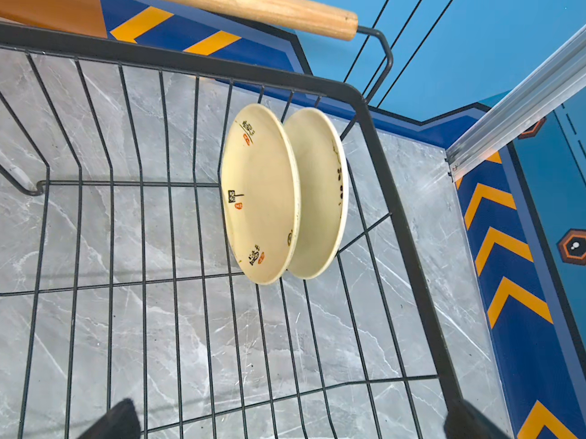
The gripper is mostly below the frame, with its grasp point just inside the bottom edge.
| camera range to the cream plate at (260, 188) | 31.0 cm |
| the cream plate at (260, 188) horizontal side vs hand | left |
